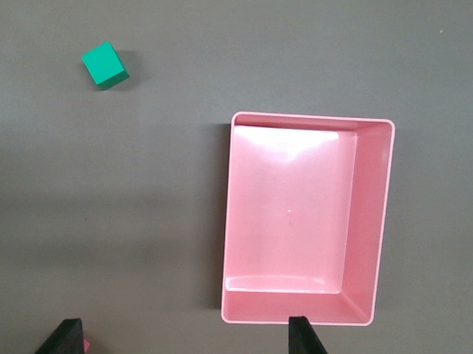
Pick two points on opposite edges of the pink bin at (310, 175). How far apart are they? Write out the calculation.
Physical size ≈ 24.9 cm
Edge pixels: (227, 216), (383, 225)
Size in pixels = √((383 - 227)² + (225 - 216)²) = 156 px
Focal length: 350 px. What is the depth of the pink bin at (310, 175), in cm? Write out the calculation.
Depth = focal length × physical size / size in pixels = 350 × 24.9 / 156 = 55.9 cm
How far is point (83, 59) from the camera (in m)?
0.527
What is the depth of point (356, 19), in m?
0.573
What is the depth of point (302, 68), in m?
0.582
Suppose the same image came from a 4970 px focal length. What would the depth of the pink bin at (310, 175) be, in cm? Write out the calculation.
Depth = focal length × physical size / size in pixels = 4970 × 24.9 / 156 = 793.3 cm
